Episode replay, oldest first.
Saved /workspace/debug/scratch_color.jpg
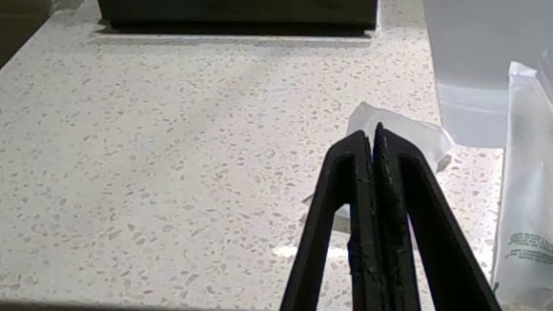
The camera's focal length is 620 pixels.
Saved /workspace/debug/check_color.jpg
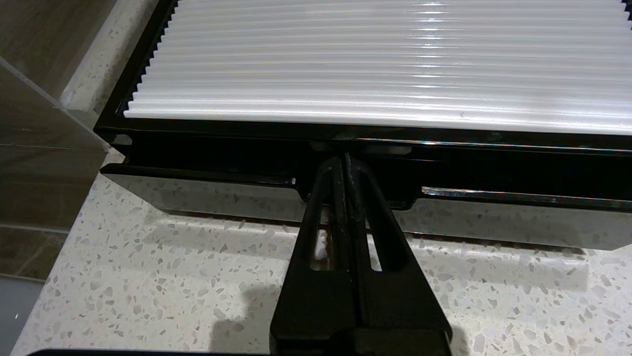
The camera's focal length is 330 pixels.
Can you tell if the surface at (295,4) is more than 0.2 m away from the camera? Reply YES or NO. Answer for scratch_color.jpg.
YES
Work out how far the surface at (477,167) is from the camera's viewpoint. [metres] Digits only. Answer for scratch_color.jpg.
0.348
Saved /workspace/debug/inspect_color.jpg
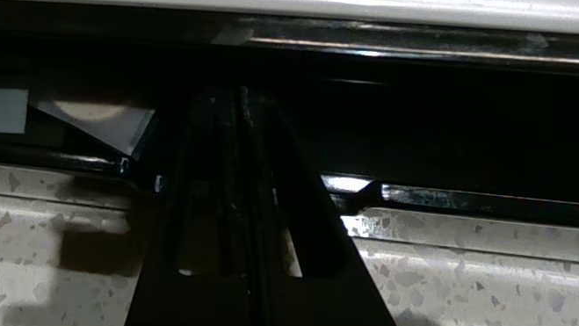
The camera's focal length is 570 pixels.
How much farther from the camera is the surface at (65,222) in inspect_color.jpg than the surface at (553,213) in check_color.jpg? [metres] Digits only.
0.039
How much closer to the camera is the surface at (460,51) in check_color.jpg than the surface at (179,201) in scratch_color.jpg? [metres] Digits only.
0.208
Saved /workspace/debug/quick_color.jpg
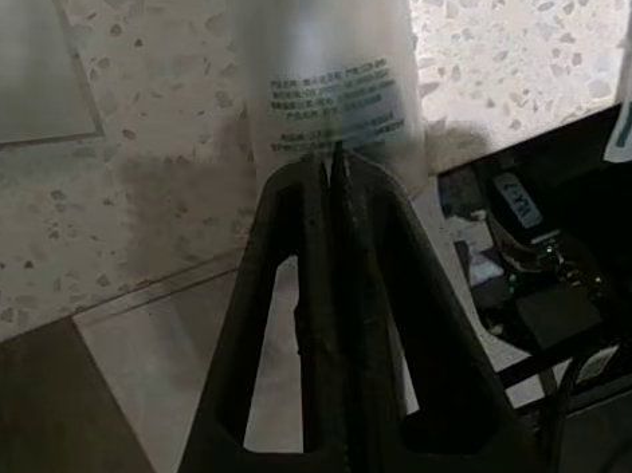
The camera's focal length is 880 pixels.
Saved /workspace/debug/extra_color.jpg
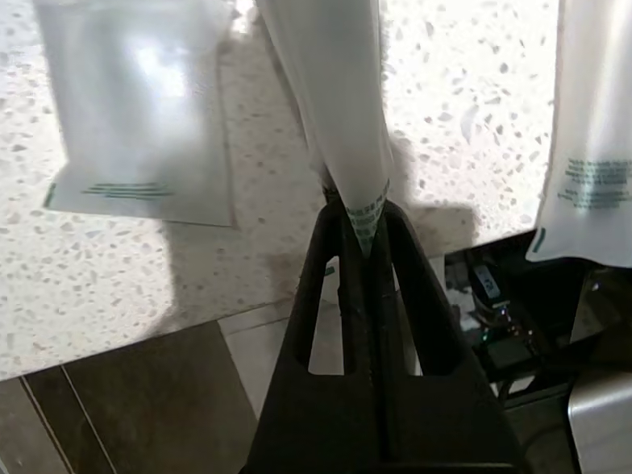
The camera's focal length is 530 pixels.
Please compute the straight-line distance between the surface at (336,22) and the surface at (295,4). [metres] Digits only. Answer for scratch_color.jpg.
0.034
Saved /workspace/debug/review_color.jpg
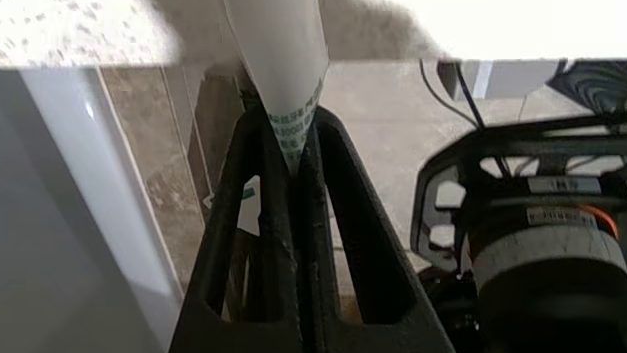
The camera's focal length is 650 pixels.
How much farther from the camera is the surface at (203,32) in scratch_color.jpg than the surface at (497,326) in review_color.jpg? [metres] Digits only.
0.091
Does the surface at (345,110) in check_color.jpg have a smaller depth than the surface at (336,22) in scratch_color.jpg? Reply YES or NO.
YES
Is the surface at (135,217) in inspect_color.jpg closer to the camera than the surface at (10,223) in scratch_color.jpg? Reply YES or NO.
YES
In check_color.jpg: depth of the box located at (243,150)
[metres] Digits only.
0.131
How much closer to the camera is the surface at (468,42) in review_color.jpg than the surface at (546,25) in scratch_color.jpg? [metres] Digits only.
0.368
